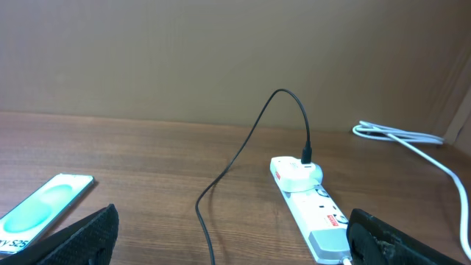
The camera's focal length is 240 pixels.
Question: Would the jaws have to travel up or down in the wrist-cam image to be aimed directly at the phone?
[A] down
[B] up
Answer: A

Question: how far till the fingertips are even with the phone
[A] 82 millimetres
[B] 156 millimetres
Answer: B

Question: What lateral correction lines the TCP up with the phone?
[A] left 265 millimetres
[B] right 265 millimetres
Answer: A

